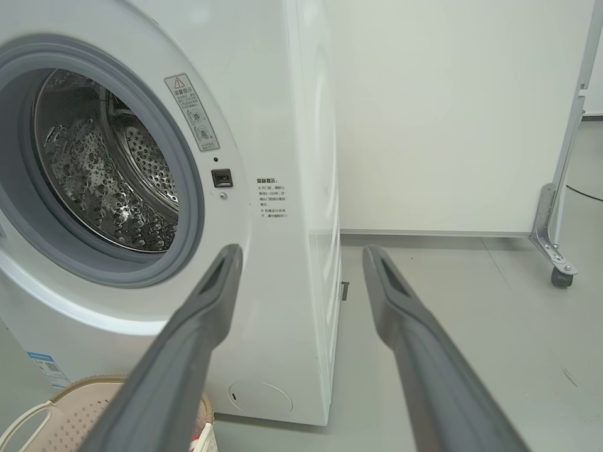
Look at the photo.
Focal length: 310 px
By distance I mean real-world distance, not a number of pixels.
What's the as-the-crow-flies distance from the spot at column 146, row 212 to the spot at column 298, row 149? 0.418 meters
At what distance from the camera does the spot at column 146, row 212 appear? 0.568 meters
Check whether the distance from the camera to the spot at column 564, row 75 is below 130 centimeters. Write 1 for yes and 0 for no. 1
